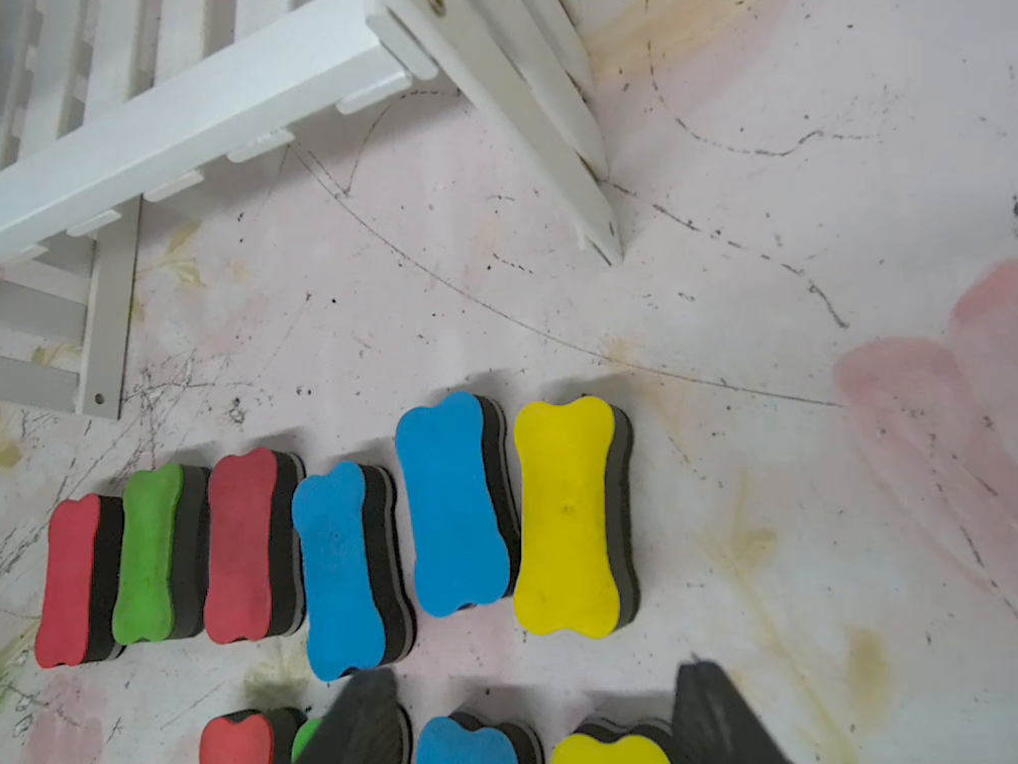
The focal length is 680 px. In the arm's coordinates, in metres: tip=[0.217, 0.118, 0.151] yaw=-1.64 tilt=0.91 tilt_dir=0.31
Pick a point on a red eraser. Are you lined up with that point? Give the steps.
Red eraser: at (88, 522)
Where the gripper would land if it went straight down: (720, 640)
Offset right in the picture ≈ -0.291 m
Offset up in the picture ≈ 0.039 m
Picture right, in the arm's axes = (cos(yaw), sin(yaw)) = (cos(-1.64), sin(-1.64)) = (-0.069, -0.998)
Picture up, in the arm's axes = (-sin(yaw), cos(yaw)) = (0.998, -0.069)
Move = offset right * picture right + offset up * picture up = -0.291 * (-0.069, -0.998) + 0.039 * (0.998, -0.069) = (0.059, 0.288) m
Target = tip + move = (0.217, 0.118) + (0.059, 0.288) = (0.276, 0.406) m
Distance to move = sqrt(0.059^2 + 0.288^2) = 0.294 m
Lined up (within 0.02 m)? 0.294 >= 0.02, so no
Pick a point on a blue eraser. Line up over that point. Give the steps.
Blue eraser: at (451, 447)
Where the gripper would land if it went straight down: (720, 640)
Offset right in the picture ≈ -0.089 m
Offset up in the picture ≈ 0.059 m
Picture right, in the arm's axes = (cos(yaw), sin(yaw)) = (cos(-1.64), sin(-1.64)) = (-0.069, -0.998)
Picture up, in the arm's axes = (-sin(yaw), cos(yaw)) = (0.998, -0.069)
Move = offset right * picture right + offset up * picture up = -0.089 * (-0.069, -0.998) + 0.059 * (0.998, -0.069) = (0.065, 0.085) m
Target = tip + move = (0.217, 0.118) + (0.065, 0.085) = (0.282, 0.203) m
Distance to move = sqrt(0.065^2 + 0.085^2) = 0.107 m
Lined up already (within 0.02 m)? 0.107 >= 0.02, so no
